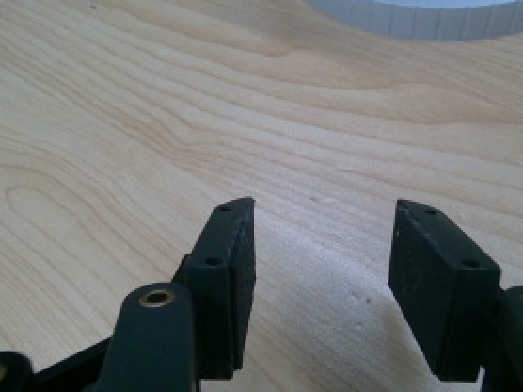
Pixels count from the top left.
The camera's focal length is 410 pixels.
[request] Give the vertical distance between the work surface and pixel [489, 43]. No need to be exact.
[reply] 0 cm
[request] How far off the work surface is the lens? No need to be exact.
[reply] 11 cm
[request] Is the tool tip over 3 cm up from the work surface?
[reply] no
